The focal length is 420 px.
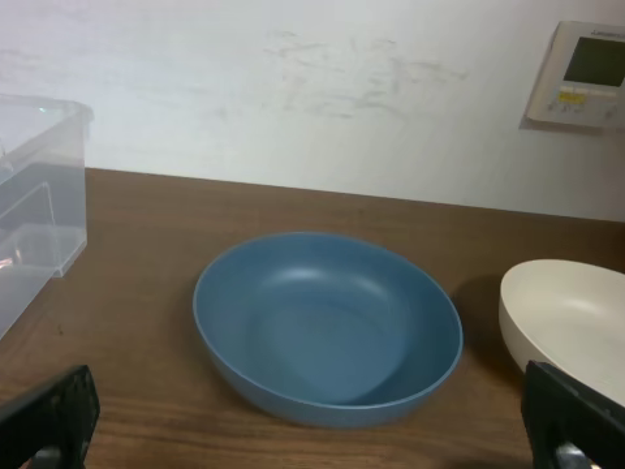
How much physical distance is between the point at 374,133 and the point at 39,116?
399mm

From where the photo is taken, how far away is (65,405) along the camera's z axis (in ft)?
0.271

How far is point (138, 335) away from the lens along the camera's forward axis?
1.091ft

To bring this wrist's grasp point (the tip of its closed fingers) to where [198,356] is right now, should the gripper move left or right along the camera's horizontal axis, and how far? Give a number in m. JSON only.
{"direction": "left", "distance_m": 0.085}

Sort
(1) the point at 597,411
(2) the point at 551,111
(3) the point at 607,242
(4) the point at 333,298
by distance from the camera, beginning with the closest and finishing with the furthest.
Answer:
(1) the point at 597,411 < (4) the point at 333,298 < (2) the point at 551,111 < (3) the point at 607,242

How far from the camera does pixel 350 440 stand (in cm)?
27.8

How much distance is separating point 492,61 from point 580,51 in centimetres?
10.3

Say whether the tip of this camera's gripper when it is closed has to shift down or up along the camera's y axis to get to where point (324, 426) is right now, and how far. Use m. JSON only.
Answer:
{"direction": "down", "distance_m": 0.083}

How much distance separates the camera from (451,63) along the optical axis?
544 millimetres

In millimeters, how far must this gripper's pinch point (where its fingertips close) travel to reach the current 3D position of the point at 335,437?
209

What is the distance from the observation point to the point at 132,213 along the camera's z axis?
19.74 inches

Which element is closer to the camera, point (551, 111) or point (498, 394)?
point (498, 394)

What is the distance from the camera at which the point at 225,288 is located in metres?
0.357

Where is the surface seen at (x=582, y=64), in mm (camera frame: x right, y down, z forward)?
(340, -214, 536)

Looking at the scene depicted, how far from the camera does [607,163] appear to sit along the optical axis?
0.618 metres

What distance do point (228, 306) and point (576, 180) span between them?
0.555m

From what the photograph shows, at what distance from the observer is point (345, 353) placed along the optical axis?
13.55 inches

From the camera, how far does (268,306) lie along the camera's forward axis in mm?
376

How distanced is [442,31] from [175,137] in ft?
1.232

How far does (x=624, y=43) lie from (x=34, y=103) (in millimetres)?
668

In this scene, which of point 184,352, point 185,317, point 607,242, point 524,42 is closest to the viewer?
point 184,352

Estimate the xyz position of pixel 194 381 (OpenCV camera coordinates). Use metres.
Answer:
(-0.085, 0.106, 0.302)

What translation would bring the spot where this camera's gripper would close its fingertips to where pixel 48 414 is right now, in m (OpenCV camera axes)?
(-0.047, -0.001, -0.017)

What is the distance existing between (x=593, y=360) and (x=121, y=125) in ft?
1.989

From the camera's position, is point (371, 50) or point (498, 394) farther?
point (371, 50)

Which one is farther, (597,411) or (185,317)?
(185,317)

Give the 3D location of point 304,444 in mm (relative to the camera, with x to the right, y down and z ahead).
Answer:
(-6, 135, 270)
